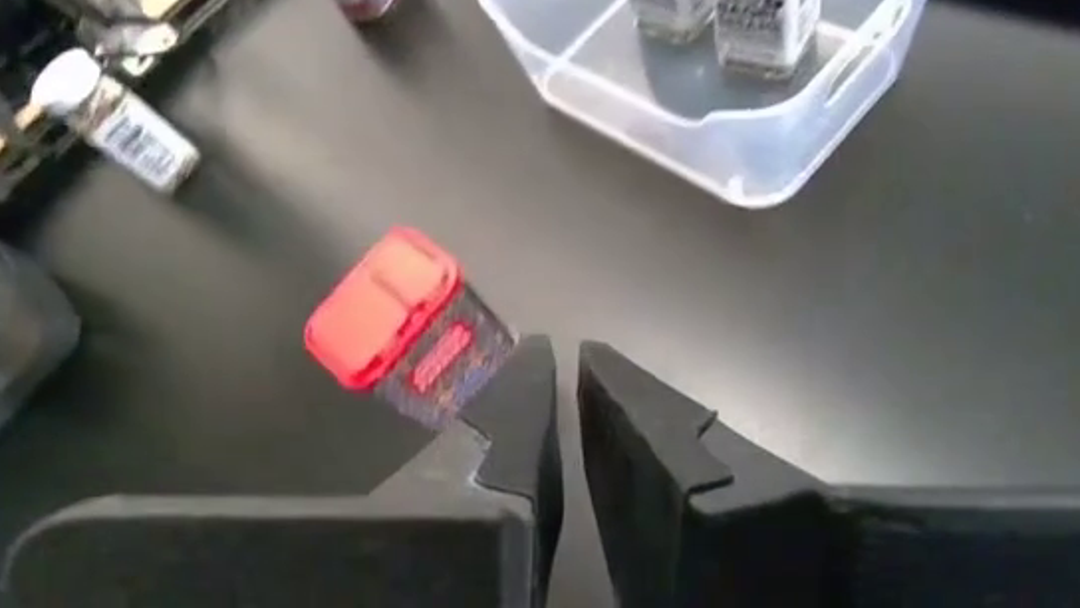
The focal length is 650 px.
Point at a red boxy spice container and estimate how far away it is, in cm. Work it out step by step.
Location: (409, 340)
Endpoints: (361, 390), (463, 277)
Size in pixels = sqrt((463 - 361)^2 + (390 - 277)^2) = 152 px
Physical size ≈ 6.1 cm
Distance = focal length * physical size / size in pixels = 650 * 6.1 / 152 = 26.1 cm
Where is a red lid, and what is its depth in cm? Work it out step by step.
Location: (392, 293)
Endpoints: (327, 368), (436, 247)
Size in pixels = sqrt((436 - 327)^2 + (368 - 247)^2) = 163 px
Physical size ≈ 6.7 cm
Distance = focal length * physical size / size in pixels = 650 * 6.7 / 163 = 26.7 cm
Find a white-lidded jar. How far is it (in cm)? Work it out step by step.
Location: (80, 94)
Endpoints: (98, 147), (135, 95)
Size in pixels = sqrt((135 - 98)^2 + (147 - 95)^2) = 64 px
Physical size ≈ 4.5 cm
Distance = focal length * physical size / size in pixels = 650 * 4.5 / 64 = 45.7 cm
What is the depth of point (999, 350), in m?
0.252
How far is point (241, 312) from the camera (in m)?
0.420
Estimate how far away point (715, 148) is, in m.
0.286
